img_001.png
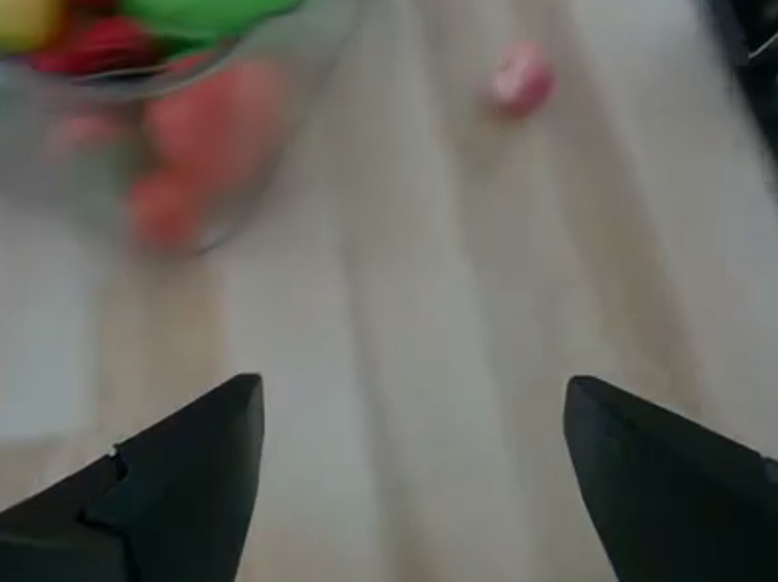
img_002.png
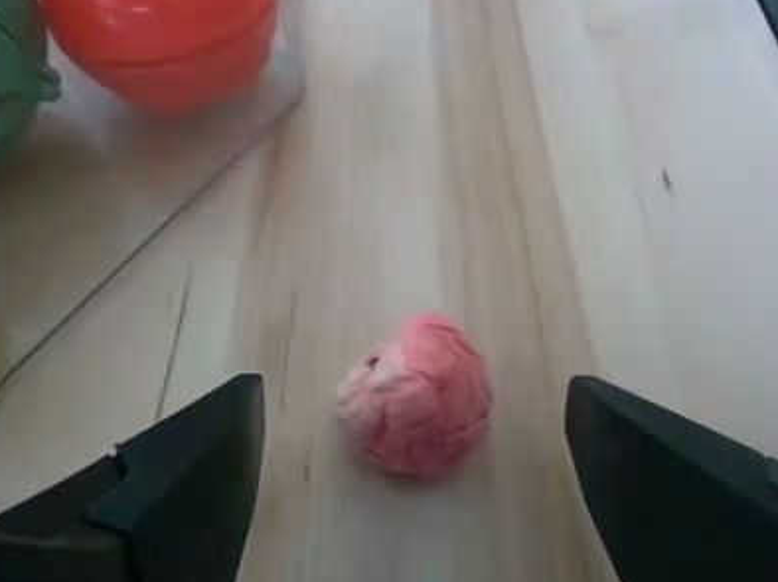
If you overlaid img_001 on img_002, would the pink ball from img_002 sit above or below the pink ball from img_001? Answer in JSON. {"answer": "below"}
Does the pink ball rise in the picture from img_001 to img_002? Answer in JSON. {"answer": "no"}
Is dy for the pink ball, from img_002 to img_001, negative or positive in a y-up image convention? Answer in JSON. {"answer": "positive"}
